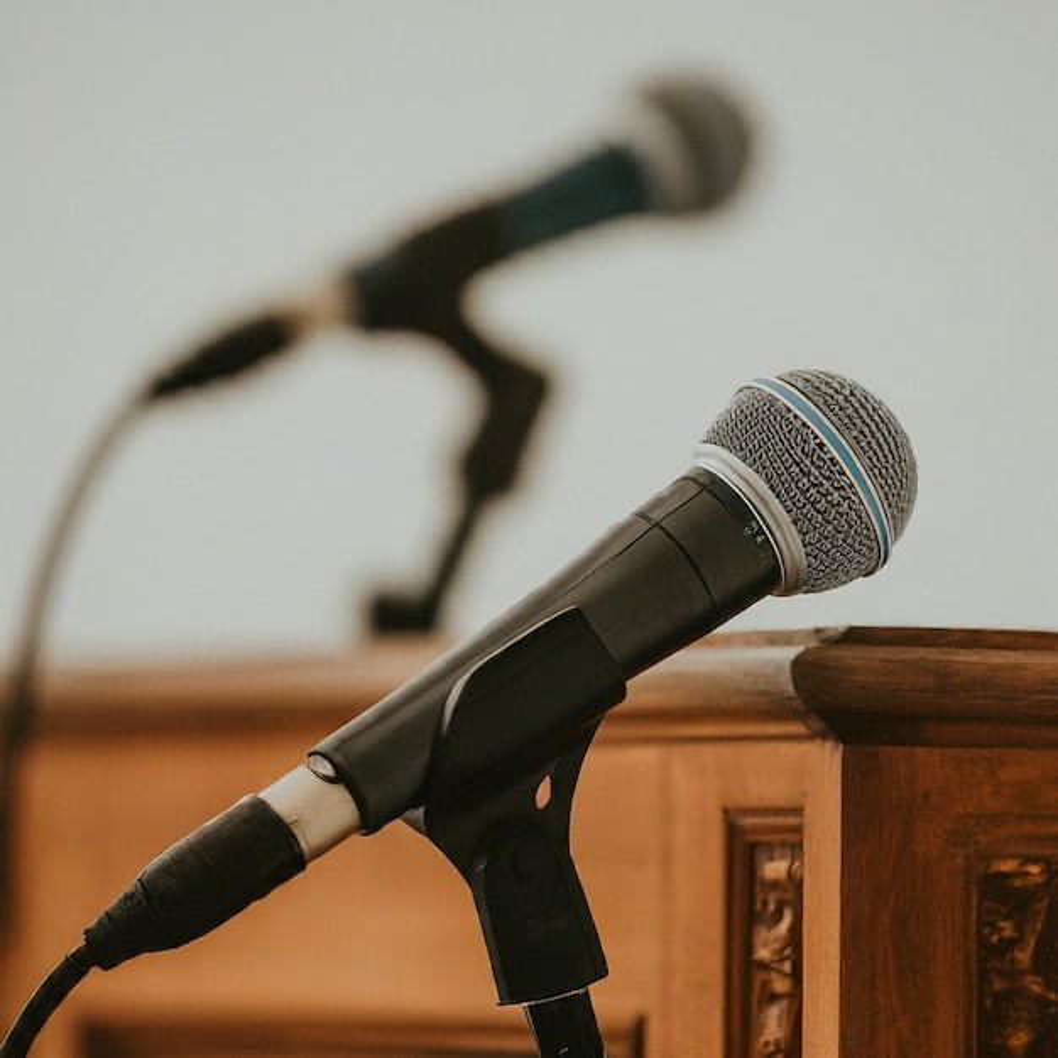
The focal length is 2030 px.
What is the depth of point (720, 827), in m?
0.669
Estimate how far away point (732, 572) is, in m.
0.511
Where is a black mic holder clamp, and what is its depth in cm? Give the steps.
Location: (526, 818)
Opposite edges: (523, 636), (543, 1055)
Apparent span = √((543 - 523)² + (1055 - 636)²) = 419 px
Real span ≈ 10.3 cm
Distance = focal length × real span / apparent span = 2030 × 10.3 / 419 = 49.9 cm
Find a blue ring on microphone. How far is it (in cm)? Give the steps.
Location: (839, 453)
Opposite edges: (781, 379), (891, 550)
Apparent span = √((891 - 781)² + (550 - 379)²) = 203 px
Real span ≈ 5.1 cm
Distance = focal length × real span / apparent span = 2030 × 5.1 / 203 = 51.0 cm
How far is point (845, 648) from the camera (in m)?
0.569
